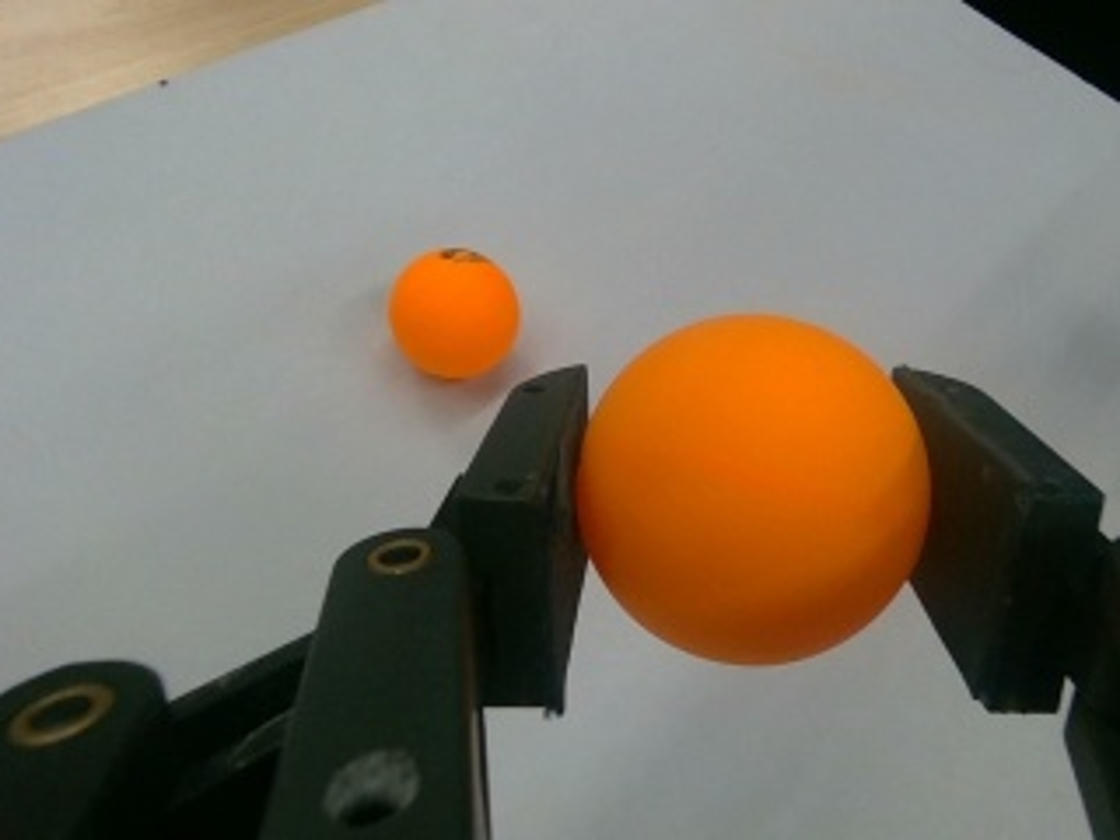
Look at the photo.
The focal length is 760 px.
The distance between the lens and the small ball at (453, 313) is 22.4cm.
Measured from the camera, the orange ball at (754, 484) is 7.8cm away.
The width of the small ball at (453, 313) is 3.8cm.
